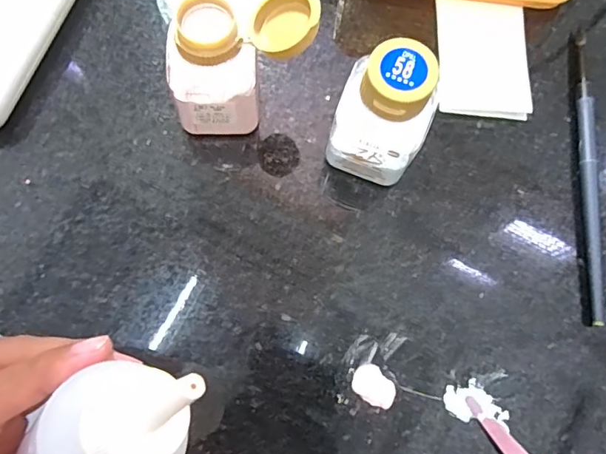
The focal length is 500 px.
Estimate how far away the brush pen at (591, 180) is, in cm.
26.5
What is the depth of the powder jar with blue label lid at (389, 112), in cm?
23.4
